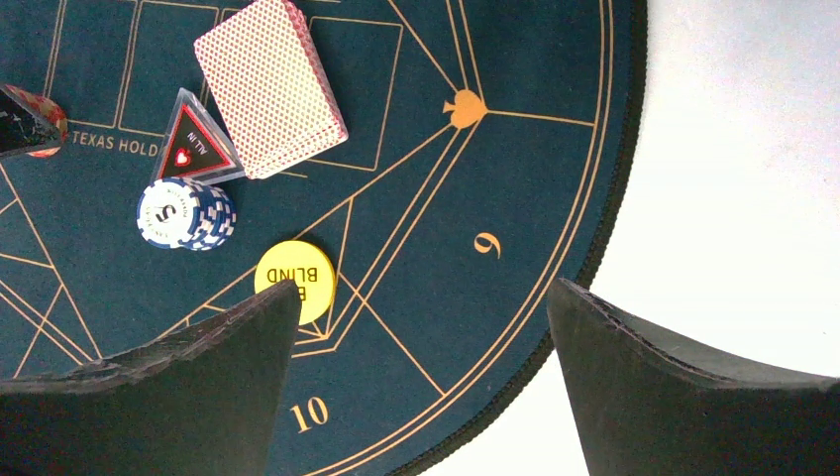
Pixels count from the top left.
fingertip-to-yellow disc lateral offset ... Left 75mm.
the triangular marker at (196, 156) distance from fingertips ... 193mm.
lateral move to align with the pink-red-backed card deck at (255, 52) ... Left 99mm.
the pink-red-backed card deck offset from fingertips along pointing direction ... 164mm.
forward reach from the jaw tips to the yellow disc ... 68mm.
